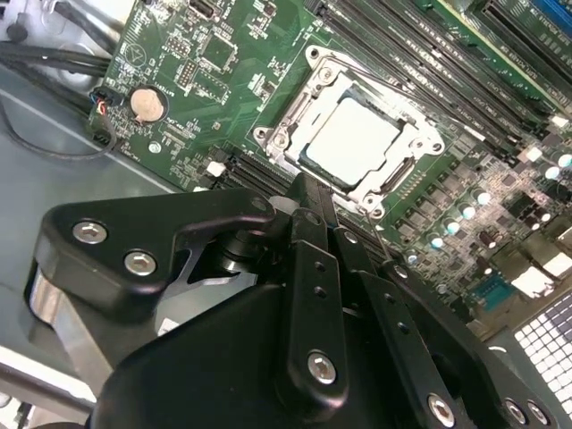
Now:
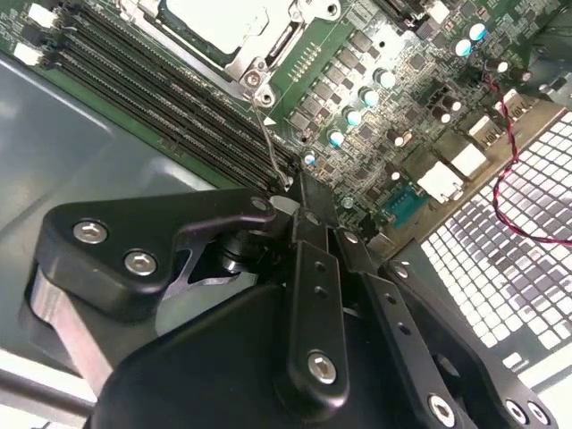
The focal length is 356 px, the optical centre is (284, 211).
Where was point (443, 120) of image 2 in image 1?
[534, 228]
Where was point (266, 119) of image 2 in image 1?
[376, 226]
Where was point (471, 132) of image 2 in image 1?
[559, 237]
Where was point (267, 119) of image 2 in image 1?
[377, 226]
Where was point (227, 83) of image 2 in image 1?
[346, 202]
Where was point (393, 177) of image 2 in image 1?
[486, 271]
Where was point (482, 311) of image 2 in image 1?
out of view
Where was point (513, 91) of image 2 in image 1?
out of view
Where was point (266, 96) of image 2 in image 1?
[377, 210]
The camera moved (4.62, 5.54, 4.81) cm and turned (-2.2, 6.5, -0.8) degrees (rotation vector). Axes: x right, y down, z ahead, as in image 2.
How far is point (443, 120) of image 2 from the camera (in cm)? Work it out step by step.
Same point in image 1: (534, 228)
Lens distortion: small
Without the rotation = (534, 228) rotated by (2.2, -6.5, 0.8) degrees = (478, 217)
Disparity in y = 217 - 120 = 97 px
Pixels from centre = 217 - 211 = 6 px
Depth = (focal length * move down - pixels from centre * move ahead) / disparity = (356 * 5.54 - 6 * 4.81) / 97 = (1972.24 - 28.86) / 97 = 1943.38 / 97 = 20.0 cm
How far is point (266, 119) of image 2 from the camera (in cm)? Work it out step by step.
Same point in image 1: (376, 226)
Lens distortion: small
Without the rotation = (376, 226) rotated by (2.2, -6.5, 0.8) degrees = (334, 213)
Disparity in y = 213 - 119 = 94 px
Pixels from centre = 213 - 211 = 2 px
Depth = (focal length * move down - pixels from centre * move ahead) / disparity = (356 * 5.54 - 2 * 4.81) / 94 = (1972.24 - 9.62) / 94 = 1962.62 / 94 = 20.9 cm
